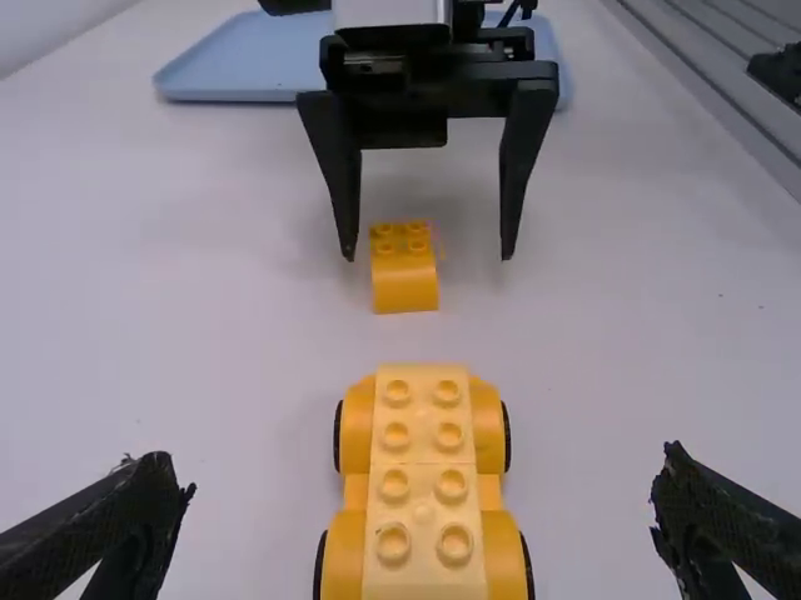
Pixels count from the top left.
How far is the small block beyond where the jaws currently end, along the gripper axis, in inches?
About 5.8 in.

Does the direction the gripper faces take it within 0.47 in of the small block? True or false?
False

